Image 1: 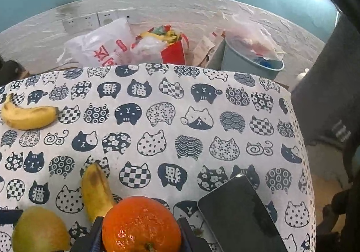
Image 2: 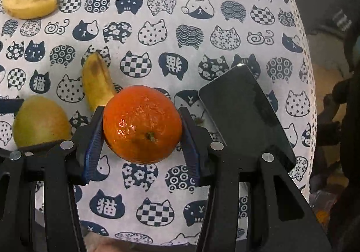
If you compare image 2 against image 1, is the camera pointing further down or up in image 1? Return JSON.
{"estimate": "up"}

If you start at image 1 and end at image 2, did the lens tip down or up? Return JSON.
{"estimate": "down"}

